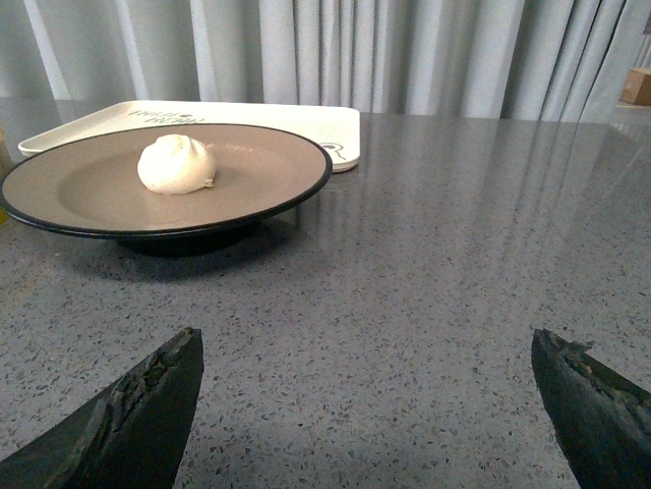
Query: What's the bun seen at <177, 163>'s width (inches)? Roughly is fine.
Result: Around 2 in, I'd say.
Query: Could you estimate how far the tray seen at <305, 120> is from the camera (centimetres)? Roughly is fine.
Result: Approximately 60 cm.
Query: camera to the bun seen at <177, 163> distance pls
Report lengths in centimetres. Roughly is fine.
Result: The depth is 29 cm.
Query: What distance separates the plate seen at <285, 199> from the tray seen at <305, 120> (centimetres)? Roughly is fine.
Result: Straight line: 39 cm.
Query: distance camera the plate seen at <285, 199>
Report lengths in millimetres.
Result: Estimated at 243 mm.
